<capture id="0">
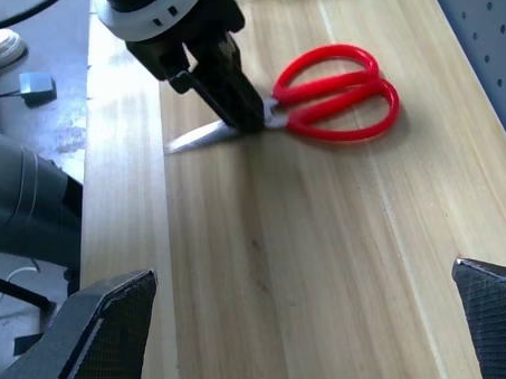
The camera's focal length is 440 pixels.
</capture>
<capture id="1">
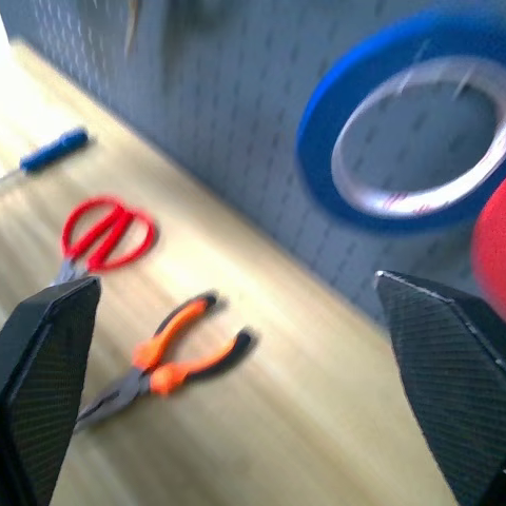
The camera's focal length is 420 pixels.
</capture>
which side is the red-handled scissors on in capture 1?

left

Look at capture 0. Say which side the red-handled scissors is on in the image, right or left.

right

